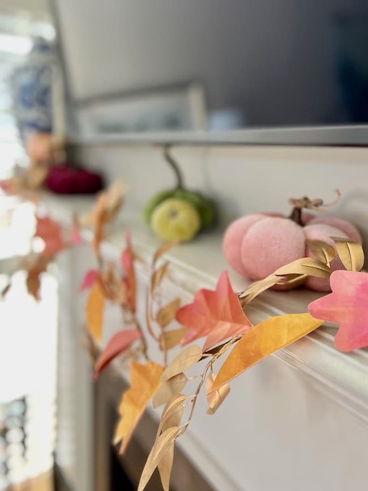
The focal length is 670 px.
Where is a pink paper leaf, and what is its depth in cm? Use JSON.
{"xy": [213, 315], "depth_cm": 56.6}
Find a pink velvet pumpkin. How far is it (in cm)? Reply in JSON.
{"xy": [281, 243], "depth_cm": 59.9}
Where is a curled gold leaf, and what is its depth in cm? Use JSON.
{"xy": [305, 268], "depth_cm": 53.2}
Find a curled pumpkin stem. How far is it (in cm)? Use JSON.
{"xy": [309, 206], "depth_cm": 62.7}
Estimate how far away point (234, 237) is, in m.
0.65
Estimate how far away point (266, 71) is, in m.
0.75
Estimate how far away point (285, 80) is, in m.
0.73
